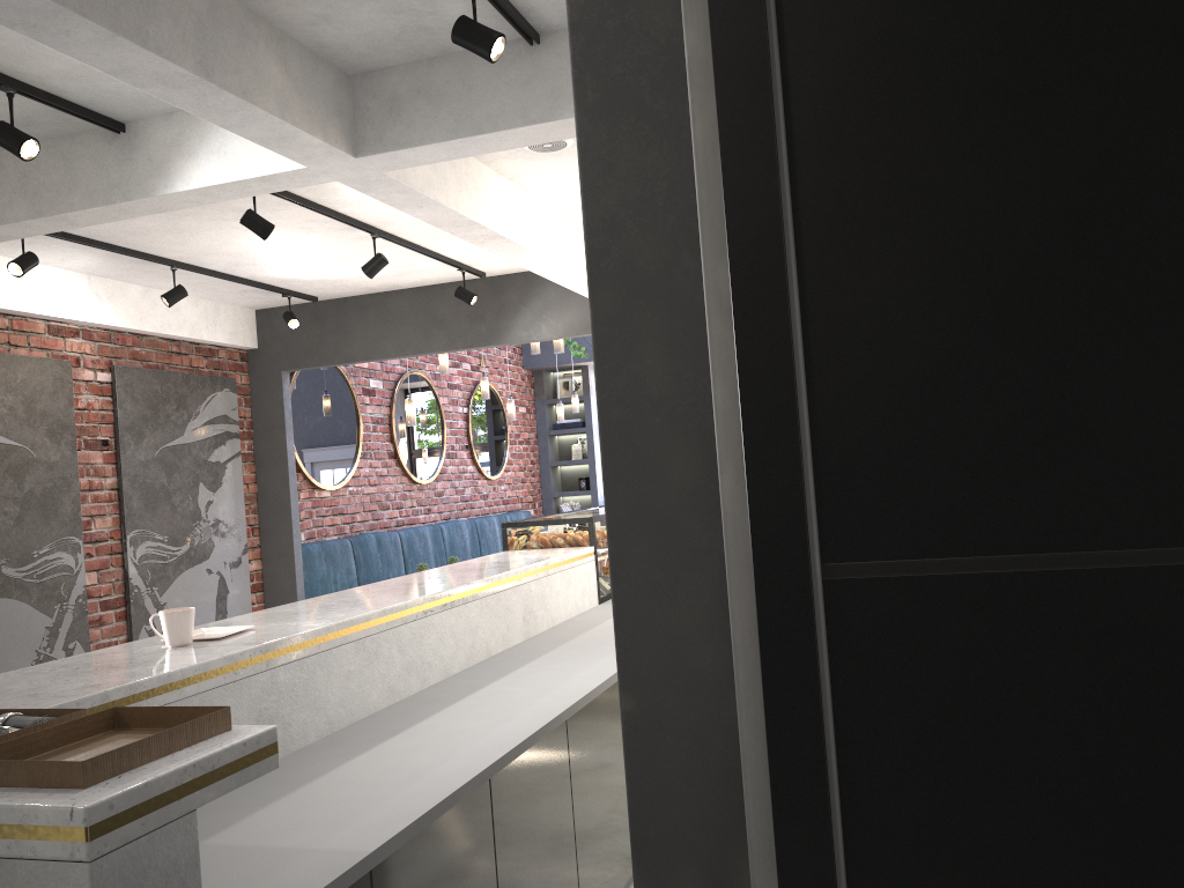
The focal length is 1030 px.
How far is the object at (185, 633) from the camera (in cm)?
278.8
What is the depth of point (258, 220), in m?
4.69
